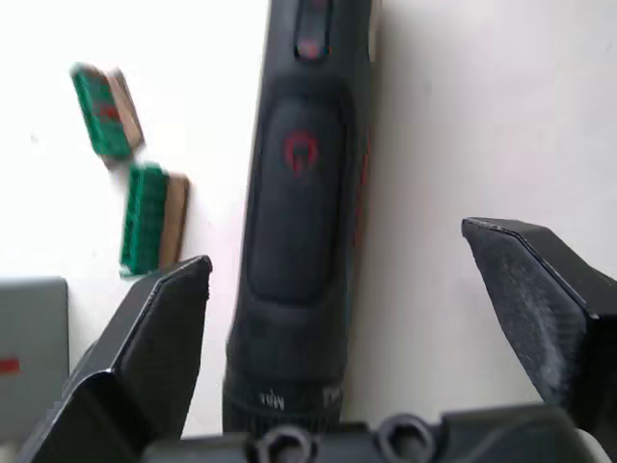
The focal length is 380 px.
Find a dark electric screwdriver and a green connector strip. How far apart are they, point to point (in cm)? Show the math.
Dark electric screwdriver: at (287, 338), depth ≈ 9.6 cm
Green connector strip: at (145, 217), depth ≈ 14.7 cm
Offset in the image plane ≈ 6.7 cm
Depth offset = 14.7 − 9.6 = 5.1 cm
Distance = √(offset in the image plane² + depth offset²) = √(6.7² + 5.1²) = 8.4 cm
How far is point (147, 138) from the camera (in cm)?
16.1
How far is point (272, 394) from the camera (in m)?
0.097
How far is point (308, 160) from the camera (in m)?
0.096
